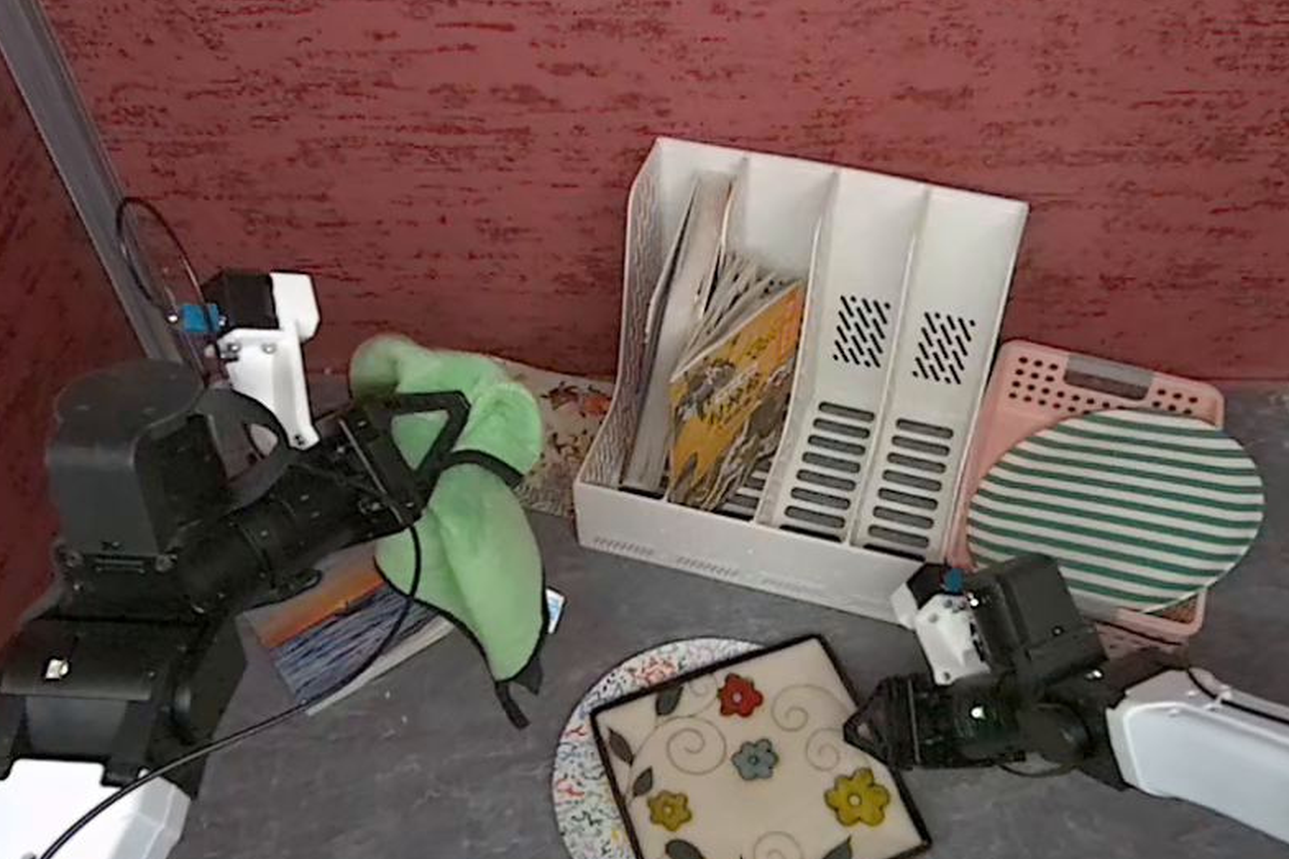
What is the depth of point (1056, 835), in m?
0.933
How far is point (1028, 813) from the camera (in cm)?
94.2
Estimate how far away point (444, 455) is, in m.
0.643
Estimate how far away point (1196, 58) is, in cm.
98.5
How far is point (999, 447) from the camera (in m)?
1.174
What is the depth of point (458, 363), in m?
0.663
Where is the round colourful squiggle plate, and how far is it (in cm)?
(593, 818), 92.5 cm
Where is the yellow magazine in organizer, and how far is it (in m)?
(723, 406), 1.011 m
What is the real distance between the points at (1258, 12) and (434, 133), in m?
0.693
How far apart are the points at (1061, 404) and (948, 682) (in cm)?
43.7
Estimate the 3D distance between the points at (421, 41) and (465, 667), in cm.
52.1
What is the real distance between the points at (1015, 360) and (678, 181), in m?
0.374
